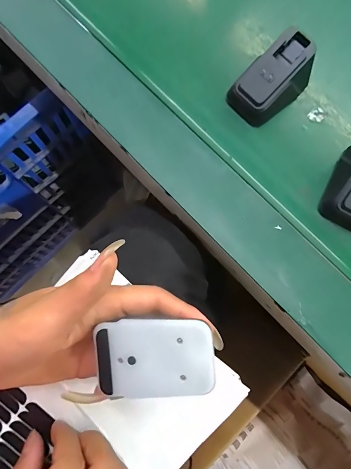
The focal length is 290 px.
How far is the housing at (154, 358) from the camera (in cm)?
17.2
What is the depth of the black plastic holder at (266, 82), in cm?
24.1
